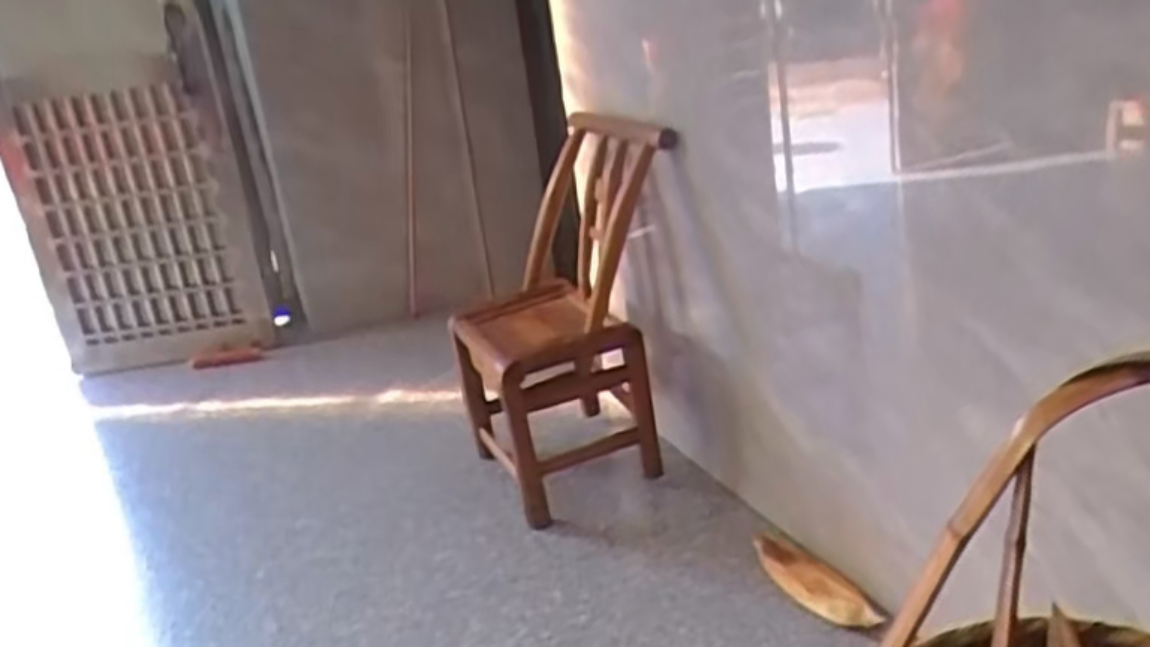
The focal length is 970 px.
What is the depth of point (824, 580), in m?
1.339
